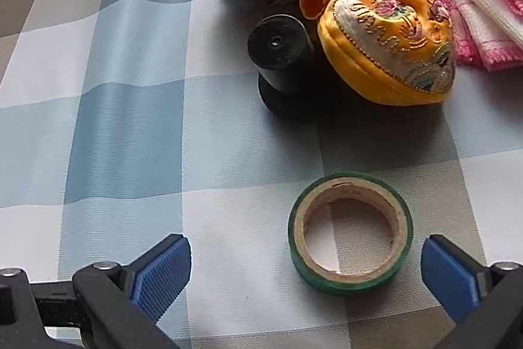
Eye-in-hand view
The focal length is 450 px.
The direction the yellow embroidered pouch must move sideways to be horizontally centred in the image is left.
the on-screen vertical direction for getting the yellow embroidered pouch to the green tape roll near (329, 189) is down
